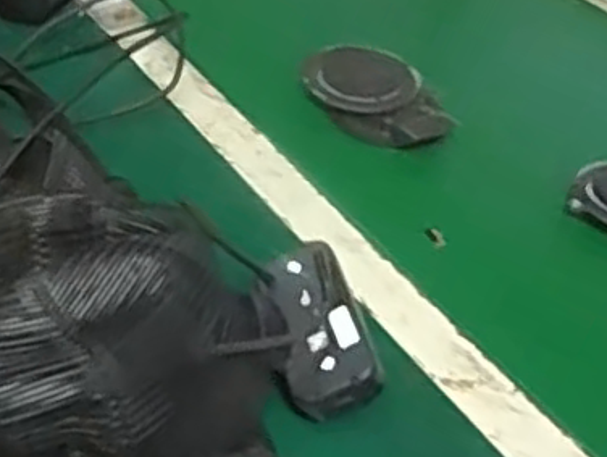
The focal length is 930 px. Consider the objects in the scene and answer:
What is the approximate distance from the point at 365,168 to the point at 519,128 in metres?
0.20

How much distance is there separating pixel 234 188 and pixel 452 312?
0.54m

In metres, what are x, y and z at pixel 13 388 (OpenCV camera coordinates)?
(-0.127, 0.070, 0.397)

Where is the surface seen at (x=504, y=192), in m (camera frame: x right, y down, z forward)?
(0.226, -0.040, 1.074)

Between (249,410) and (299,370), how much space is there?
4.1 centimetres

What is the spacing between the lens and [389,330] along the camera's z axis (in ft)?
1.81

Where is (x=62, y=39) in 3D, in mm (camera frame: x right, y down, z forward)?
(-197, -154, 739)

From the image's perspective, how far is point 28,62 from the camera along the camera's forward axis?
0.70 metres

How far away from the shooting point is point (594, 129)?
0.99 metres

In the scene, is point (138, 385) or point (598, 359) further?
point (598, 359)

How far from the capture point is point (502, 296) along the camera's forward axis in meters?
1.06

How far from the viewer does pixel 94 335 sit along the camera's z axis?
428 millimetres

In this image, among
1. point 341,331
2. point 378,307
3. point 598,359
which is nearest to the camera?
point 341,331

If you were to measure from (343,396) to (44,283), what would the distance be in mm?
160

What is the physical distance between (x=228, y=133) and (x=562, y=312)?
0.48 metres

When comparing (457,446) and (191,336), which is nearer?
(191,336)

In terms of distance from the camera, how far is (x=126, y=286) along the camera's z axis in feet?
1.46

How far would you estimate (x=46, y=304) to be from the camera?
0.43m

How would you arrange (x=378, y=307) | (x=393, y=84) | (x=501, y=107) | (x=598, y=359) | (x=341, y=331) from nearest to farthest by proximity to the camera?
(x=341, y=331) < (x=378, y=307) < (x=393, y=84) < (x=598, y=359) < (x=501, y=107)

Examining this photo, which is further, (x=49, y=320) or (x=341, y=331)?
(x=341, y=331)

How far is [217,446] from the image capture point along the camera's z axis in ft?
1.50

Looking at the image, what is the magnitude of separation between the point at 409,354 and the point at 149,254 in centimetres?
17.1

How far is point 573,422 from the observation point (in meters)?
0.98
